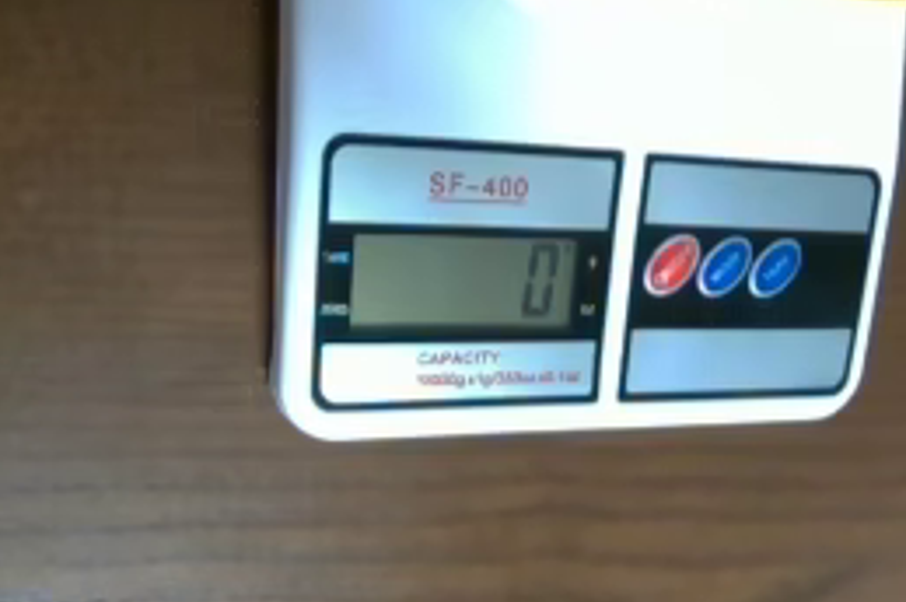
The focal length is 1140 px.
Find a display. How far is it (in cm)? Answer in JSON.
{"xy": [432, 281], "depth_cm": 23.5}
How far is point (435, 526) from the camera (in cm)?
26.3
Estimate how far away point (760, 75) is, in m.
0.25
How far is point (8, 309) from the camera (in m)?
0.22
